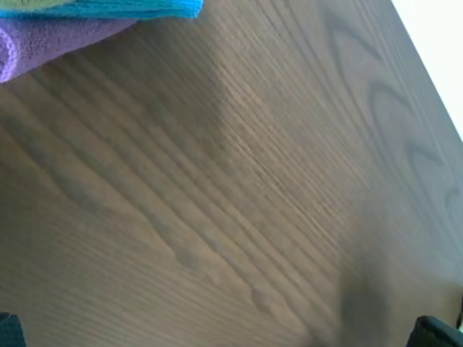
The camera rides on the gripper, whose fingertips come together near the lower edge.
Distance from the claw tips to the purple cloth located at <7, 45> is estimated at 14 cm.
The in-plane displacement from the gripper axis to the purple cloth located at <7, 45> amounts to 8 cm left and 5 cm up.
